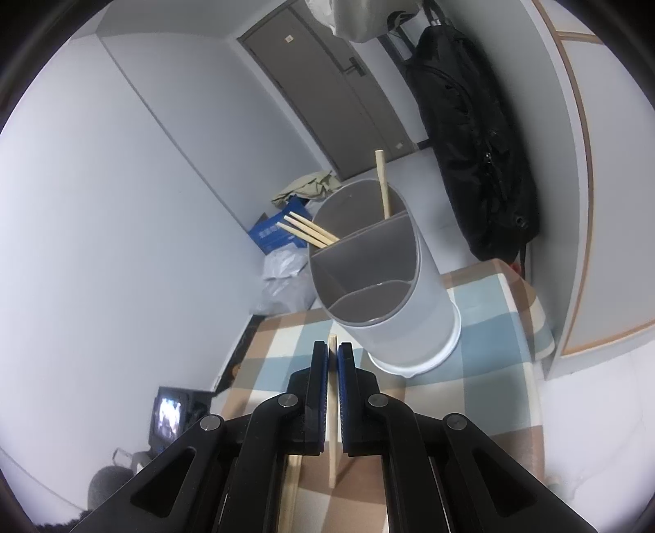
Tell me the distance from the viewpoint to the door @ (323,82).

I'd say 166.4 cm.

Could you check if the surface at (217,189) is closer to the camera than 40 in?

No.

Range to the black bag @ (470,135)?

Roughly 24.8 cm.

